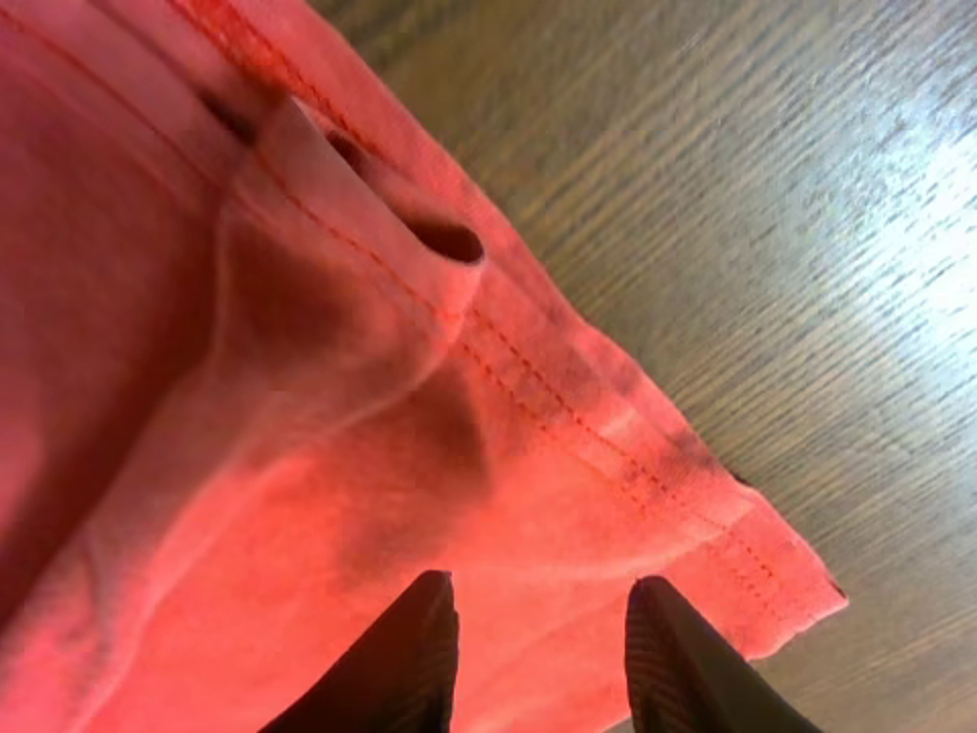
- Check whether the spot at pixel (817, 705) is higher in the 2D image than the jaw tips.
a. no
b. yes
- a.
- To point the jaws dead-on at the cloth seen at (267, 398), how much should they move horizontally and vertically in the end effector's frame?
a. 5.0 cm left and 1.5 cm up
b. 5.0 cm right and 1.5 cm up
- a.
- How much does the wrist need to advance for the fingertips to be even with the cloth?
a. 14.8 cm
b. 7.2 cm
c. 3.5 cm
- c.
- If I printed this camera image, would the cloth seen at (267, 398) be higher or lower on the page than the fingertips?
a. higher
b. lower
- a.
